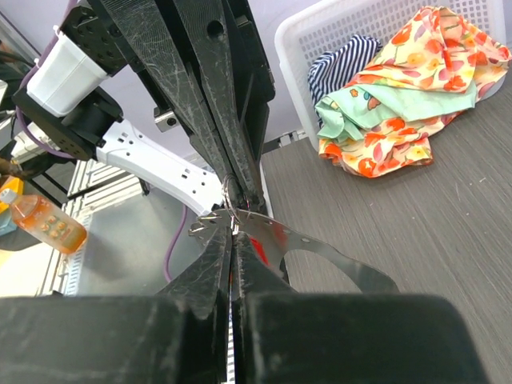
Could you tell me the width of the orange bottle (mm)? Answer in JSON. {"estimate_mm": 77}
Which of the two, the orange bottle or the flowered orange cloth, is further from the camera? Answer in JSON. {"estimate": "orange bottle"}
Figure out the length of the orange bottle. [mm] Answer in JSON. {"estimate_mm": 200}
